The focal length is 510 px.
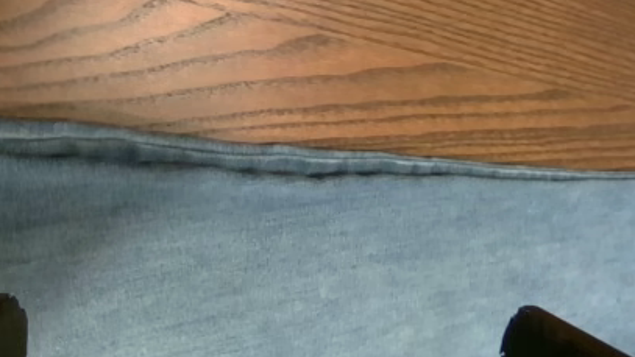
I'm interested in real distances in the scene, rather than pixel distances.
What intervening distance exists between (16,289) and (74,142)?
68 millimetres

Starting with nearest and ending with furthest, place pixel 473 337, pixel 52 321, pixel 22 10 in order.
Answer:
pixel 22 10 < pixel 52 321 < pixel 473 337

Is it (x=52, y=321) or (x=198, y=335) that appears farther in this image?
(x=198, y=335)

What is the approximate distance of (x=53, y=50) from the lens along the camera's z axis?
0.195 metres

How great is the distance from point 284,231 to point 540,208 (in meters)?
0.196

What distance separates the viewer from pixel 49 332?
22.0cm

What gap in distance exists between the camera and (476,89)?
1.021 ft

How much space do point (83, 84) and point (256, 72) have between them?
7.9 centimetres

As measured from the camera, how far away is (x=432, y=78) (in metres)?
0.293

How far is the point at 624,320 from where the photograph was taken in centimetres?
45.4

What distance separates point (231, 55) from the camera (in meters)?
0.232

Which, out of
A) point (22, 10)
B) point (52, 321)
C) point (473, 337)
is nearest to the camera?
point (22, 10)

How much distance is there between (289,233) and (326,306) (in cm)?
5.4

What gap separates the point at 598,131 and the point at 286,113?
24.7 centimetres

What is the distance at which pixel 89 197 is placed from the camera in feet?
0.710

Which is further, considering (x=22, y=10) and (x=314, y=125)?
(x=314, y=125)

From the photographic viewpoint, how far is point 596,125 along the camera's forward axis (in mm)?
374

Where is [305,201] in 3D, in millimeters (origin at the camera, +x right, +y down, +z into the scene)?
(-7, 12, 271)

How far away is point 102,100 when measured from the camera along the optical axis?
0.209m

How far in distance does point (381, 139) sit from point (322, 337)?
0.390 feet

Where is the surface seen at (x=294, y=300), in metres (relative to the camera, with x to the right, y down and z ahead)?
(-0.014, 0.067, 0.284)

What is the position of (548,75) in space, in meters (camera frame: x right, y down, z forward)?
(0.148, -0.067, 0.338)

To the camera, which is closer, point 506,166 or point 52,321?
point 52,321
